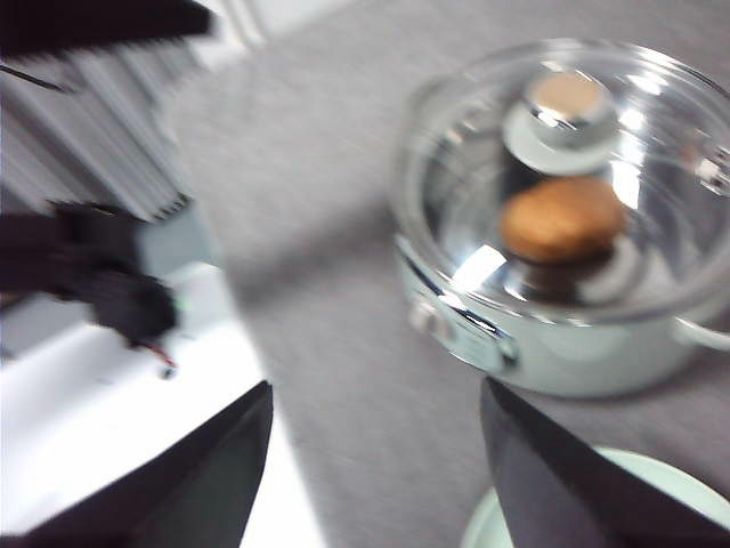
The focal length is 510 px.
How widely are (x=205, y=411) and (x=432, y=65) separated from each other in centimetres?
48.5

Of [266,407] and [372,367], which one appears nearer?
[266,407]

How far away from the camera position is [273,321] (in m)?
0.506

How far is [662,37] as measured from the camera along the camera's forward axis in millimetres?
592

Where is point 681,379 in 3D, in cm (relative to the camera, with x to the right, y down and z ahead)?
(23.3, 8.2, 39.5)

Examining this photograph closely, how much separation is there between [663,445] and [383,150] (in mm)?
399

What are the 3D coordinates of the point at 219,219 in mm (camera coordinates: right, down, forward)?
(-179, -61, 596)

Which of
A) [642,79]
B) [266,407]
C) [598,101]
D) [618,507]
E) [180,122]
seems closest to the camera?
[618,507]

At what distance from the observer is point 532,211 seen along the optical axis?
1.264ft

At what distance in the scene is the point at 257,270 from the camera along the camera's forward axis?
544 millimetres

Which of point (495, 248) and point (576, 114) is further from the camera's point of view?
point (495, 248)

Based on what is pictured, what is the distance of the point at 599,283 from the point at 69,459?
49.4 cm

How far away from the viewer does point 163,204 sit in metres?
1.789

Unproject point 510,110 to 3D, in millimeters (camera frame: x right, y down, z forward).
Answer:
(112, -135, 430)

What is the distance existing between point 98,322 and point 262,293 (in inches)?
5.85

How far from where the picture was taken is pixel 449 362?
0.443 meters

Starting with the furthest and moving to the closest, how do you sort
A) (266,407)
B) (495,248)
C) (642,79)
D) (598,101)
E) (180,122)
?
(180,122) > (495,248) > (642,79) > (598,101) > (266,407)

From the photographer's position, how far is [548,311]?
12.02 inches

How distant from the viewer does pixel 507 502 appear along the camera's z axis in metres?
0.106

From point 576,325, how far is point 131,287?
358 millimetres

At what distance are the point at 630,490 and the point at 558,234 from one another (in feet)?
1.052

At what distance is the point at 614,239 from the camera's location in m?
0.388

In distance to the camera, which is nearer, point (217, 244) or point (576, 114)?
point (576, 114)
